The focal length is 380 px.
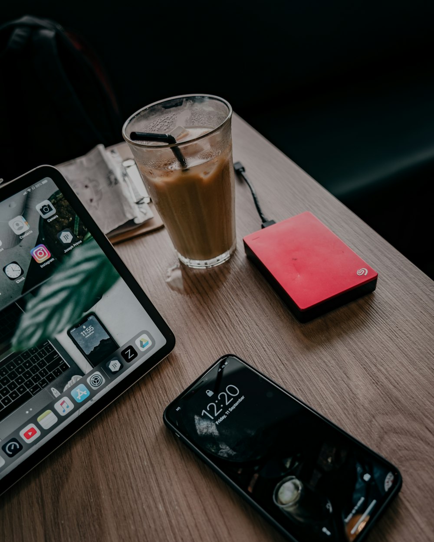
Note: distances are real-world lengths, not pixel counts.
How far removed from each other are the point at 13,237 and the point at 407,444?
395 mm

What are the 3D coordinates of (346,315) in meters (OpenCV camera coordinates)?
(0.14, 0.05, 0.41)

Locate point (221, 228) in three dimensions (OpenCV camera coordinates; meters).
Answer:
(0.01, -0.05, 0.47)

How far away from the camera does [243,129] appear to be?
757 mm

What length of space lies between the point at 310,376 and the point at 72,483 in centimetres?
24

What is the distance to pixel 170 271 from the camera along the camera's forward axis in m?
0.51

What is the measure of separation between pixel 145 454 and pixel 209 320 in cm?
16

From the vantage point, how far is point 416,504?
28 centimetres

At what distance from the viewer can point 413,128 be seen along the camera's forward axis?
40.4 inches

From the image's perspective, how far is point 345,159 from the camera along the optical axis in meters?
0.98

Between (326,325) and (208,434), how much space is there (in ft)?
0.55

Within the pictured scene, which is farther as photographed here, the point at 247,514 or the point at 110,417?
the point at 110,417

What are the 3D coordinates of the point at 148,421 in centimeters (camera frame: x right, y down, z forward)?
(-7, 15, 37)

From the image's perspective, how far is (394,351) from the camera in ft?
1.23

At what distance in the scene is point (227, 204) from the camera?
1.52 ft

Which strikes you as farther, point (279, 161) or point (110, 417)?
point (279, 161)

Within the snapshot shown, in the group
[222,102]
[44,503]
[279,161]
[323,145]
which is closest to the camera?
[44,503]

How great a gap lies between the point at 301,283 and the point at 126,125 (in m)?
0.27

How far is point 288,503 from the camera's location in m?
0.29

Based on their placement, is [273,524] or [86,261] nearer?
[273,524]

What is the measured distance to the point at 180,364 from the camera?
1.33 feet

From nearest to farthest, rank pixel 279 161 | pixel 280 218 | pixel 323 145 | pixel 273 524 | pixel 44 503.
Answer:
pixel 273 524 < pixel 44 503 < pixel 280 218 < pixel 279 161 < pixel 323 145

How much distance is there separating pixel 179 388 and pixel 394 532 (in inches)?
8.3
